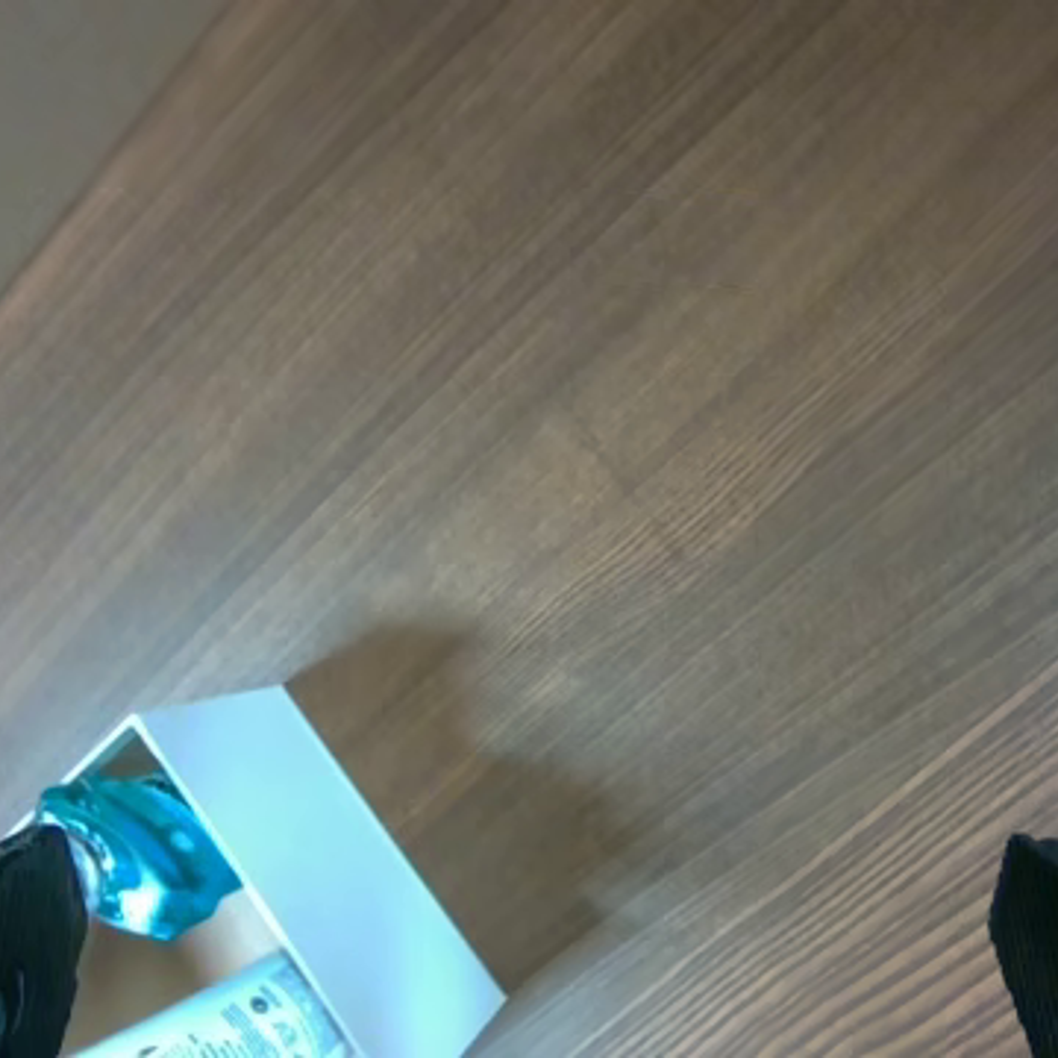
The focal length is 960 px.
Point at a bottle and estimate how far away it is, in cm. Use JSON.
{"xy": [148, 862], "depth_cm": 34.3}
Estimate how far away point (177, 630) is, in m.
0.496
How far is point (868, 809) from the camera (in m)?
0.391
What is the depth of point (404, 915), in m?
0.418
